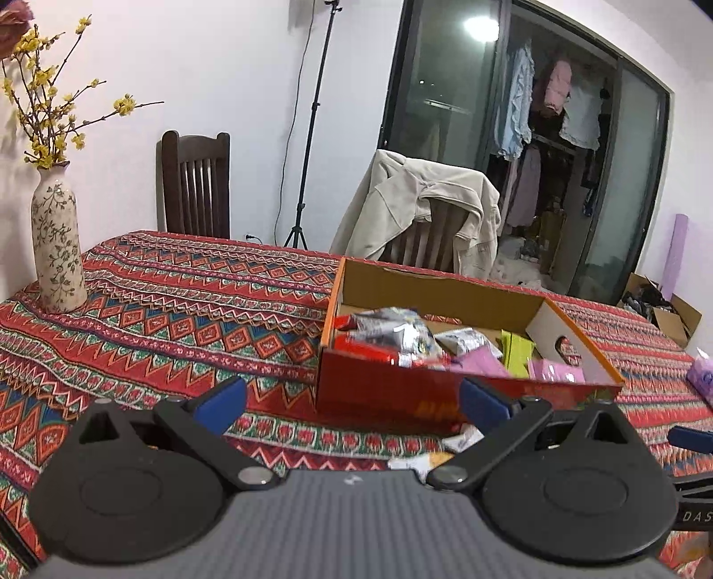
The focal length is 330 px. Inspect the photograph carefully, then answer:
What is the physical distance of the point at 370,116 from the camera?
5.517 feet

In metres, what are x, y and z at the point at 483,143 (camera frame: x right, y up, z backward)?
(0.801, 0.945, -1.794)

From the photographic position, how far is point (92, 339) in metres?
0.288

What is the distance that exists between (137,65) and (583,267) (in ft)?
9.372

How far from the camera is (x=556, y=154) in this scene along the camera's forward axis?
300.6 cm

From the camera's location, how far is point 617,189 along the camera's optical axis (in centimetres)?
187.7

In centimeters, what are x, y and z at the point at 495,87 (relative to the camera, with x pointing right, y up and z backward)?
(87.8, 129.2, -163.1)

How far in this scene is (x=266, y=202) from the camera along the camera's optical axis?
5.135ft

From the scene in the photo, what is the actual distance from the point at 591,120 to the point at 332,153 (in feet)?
8.257

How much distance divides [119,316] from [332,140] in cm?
160.2

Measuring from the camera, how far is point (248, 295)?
0.457 metres

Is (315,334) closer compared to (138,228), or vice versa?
(315,334)

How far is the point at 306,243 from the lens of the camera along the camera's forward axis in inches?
73.79

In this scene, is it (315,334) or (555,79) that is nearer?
(315,334)

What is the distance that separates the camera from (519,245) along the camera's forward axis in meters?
3.589

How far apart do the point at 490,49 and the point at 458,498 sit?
2.343 metres

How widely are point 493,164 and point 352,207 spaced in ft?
7.619

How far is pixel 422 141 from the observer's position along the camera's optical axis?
187.1cm

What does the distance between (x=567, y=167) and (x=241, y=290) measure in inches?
161.50

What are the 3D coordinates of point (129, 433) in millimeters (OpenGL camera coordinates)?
(-58, -35, -66)

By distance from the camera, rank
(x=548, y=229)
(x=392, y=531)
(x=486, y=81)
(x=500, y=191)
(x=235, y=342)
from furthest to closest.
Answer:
(x=548, y=229) > (x=500, y=191) > (x=486, y=81) > (x=235, y=342) > (x=392, y=531)

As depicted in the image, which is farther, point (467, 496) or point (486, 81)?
point (486, 81)

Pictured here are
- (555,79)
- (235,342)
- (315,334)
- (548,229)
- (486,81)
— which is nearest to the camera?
(235,342)
